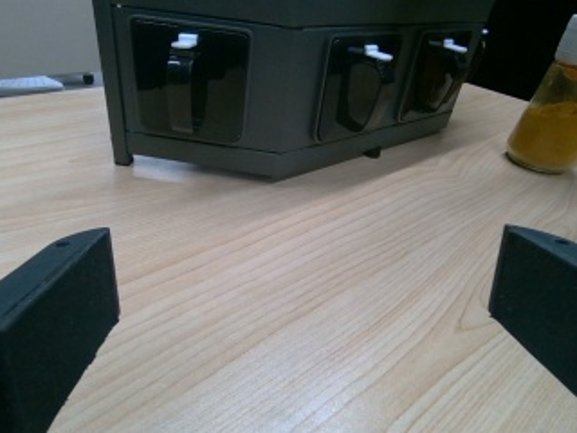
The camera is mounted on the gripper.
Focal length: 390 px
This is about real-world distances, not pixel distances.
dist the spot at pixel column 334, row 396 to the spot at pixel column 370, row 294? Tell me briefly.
Just about 7.4 cm.
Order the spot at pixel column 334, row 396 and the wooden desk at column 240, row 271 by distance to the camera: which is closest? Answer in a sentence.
The spot at pixel column 334, row 396 is in front.
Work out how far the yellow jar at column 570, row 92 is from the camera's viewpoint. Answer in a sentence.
The camera is 38.4 cm from the yellow jar at column 570, row 92.
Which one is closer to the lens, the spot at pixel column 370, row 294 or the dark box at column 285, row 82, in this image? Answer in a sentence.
That would be the spot at pixel column 370, row 294.
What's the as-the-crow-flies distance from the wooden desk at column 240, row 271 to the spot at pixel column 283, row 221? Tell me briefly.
Best guess: 6.6 cm.
